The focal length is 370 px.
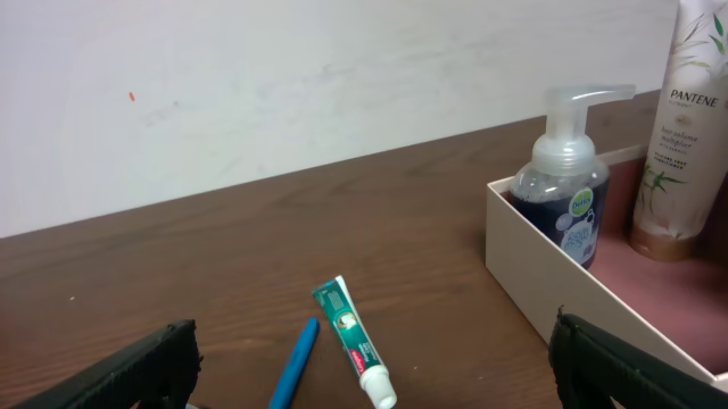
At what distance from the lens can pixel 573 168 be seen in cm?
26.2

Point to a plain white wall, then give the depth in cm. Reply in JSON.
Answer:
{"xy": [284, 78], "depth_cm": 54.7}

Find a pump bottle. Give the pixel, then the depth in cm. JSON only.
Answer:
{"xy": [564, 199], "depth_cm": 26.8}

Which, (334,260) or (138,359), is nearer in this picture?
(138,359)

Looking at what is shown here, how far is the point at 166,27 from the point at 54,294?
1.185ft

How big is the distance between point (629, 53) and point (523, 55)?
0.20 m

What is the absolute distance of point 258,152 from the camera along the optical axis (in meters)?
0.59

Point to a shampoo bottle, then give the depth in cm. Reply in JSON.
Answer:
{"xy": [683, 135], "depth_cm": 27.3}

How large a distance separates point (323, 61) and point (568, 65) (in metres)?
0.42

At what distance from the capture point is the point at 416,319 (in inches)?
12.40

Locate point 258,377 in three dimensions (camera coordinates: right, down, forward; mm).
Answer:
(-86, 137, 291)

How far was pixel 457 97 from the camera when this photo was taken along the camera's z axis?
2.016 ft

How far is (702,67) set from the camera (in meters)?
0.26

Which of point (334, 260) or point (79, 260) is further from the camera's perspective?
point (79, 260)

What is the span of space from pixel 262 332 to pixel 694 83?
1.284 feet

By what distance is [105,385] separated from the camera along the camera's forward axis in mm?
66

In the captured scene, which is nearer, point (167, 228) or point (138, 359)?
point (138, 359)

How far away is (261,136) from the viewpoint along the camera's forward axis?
0.58 meters

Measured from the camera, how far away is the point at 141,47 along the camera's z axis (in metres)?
0.49

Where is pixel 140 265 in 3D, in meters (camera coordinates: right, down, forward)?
(-0.280, 0.075, 0.454)
